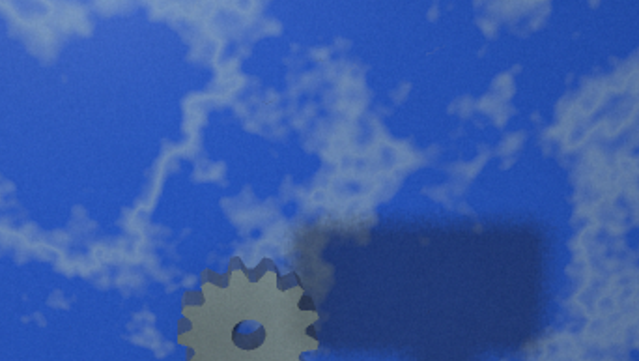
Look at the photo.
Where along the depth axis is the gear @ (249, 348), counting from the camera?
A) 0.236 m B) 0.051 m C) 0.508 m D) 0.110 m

A)

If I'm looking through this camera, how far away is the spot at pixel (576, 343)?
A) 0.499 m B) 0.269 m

B)

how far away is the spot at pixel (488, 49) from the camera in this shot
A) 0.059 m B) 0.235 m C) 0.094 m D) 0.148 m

B)

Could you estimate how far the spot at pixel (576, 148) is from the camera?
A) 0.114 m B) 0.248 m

B)

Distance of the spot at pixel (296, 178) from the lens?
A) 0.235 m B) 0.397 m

A)

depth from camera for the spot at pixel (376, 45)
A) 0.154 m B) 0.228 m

B)

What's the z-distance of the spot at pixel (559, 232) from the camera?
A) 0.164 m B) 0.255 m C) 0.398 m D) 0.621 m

B)

